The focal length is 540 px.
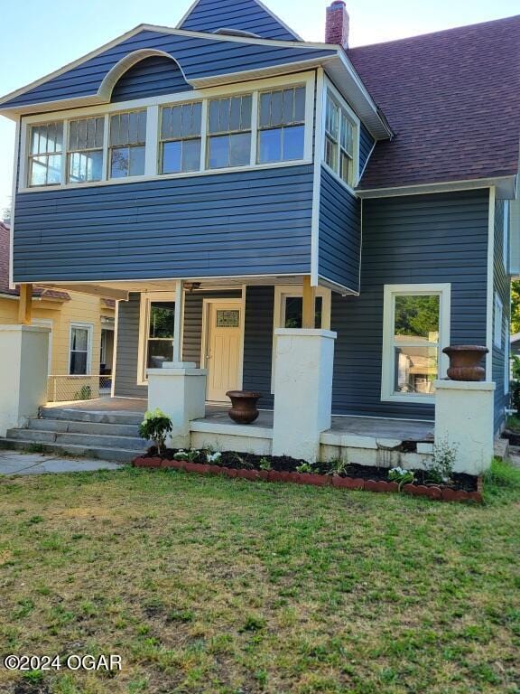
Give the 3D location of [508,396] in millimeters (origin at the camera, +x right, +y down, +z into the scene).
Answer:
(6434, 1273, 14094)

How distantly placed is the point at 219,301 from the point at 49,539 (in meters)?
6.99

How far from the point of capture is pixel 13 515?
4.98m

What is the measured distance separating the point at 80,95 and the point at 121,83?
67 centimetres

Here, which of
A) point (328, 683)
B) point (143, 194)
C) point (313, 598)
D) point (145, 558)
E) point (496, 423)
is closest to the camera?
point (328, 683)

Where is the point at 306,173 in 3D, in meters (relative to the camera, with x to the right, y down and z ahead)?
(0.63, -2.34, 7.37)

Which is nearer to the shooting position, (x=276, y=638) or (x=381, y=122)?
(x=276, y=638)

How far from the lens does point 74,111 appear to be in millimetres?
8969

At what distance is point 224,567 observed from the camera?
384cm

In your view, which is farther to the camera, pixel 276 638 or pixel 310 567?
pixel 310 567

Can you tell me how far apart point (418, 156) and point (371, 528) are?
21.5 ft

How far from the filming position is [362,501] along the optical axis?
5695mm

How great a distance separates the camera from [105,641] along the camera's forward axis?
2863 millimetres

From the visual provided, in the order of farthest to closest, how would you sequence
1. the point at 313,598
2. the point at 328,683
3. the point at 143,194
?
the point at 143,194
the point at 313,598
the point at 328,683

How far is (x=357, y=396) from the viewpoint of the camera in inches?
360

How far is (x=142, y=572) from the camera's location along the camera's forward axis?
147 inches

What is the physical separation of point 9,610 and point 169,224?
6117 mm

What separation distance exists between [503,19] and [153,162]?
855 centimetres

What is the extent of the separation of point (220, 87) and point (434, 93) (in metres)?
4.66

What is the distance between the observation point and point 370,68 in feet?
39.2

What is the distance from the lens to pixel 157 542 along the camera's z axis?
14.2 ft

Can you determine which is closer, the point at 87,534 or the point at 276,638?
the point at 276,638

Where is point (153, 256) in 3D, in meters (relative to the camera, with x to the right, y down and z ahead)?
(-1.63, -1.39, 8.35)
